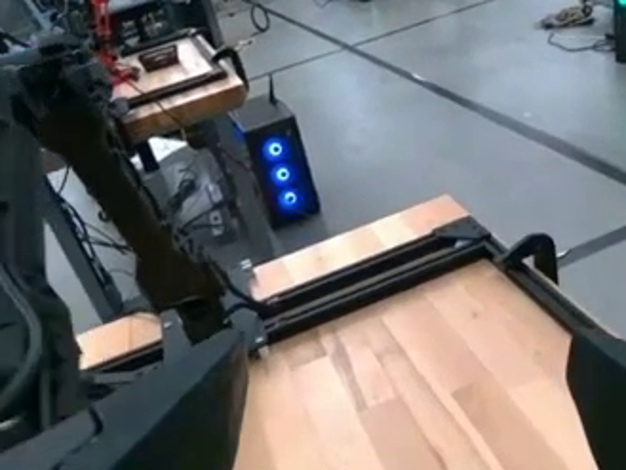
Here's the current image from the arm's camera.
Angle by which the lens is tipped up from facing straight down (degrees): 60
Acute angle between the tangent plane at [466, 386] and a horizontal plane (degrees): 0
